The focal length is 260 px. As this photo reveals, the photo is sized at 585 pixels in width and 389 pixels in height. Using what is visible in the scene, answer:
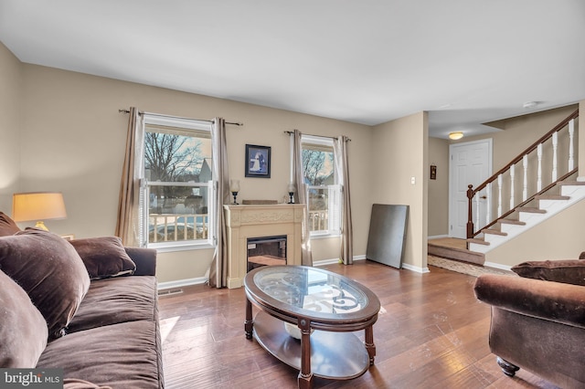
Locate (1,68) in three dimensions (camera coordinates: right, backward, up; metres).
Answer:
(-2.52, -2.26, 1.10)

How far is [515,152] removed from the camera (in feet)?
15.7

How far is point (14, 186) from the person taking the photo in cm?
252

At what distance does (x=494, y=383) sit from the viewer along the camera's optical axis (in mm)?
1642

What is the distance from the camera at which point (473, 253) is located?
14.5 ft

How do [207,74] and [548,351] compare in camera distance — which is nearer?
[548,351]

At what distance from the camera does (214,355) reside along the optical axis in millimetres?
1898

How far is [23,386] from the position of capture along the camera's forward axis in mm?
732

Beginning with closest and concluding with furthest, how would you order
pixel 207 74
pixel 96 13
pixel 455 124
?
pixel 96 13, pixel 207 74, pixel 455 124

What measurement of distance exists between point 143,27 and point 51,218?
178cm

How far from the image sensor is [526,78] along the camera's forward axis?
9.45 ft

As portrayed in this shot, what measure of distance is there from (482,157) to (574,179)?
168 centimetres

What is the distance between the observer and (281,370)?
68.7 inches

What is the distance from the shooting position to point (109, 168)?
118 inches

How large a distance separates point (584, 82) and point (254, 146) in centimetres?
403

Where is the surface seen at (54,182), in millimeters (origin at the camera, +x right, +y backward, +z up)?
(-2507, -2746, 130)

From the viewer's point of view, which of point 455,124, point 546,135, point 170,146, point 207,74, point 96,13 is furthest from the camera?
point 455,124

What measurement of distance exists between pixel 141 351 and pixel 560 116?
20.0ft

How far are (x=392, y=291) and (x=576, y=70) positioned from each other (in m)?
3.07

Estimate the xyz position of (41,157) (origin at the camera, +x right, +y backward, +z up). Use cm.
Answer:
(-259, -269, 38)

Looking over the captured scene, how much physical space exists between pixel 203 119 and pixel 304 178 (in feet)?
5.96

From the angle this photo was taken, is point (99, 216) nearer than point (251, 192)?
Yes

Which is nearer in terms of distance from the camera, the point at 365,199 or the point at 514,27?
the point at 514,27
